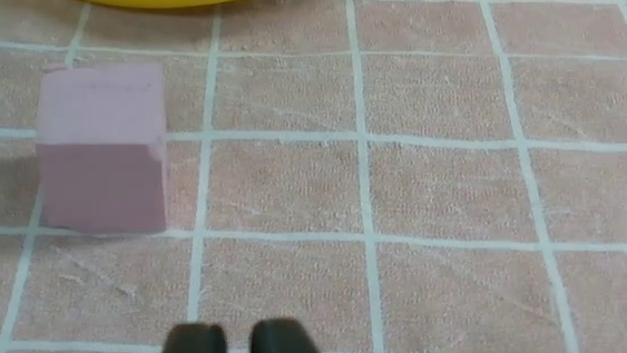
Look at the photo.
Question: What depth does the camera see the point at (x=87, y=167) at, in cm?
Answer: 27

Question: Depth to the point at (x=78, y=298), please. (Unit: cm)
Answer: 27

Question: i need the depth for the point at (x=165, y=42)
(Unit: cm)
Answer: 35

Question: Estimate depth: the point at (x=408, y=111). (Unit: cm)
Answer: 33

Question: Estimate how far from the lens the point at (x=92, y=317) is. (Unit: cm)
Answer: 27

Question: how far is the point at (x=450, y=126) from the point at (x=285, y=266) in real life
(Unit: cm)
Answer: 8

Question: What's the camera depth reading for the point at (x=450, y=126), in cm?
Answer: 33

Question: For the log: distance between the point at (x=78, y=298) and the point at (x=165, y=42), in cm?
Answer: 11

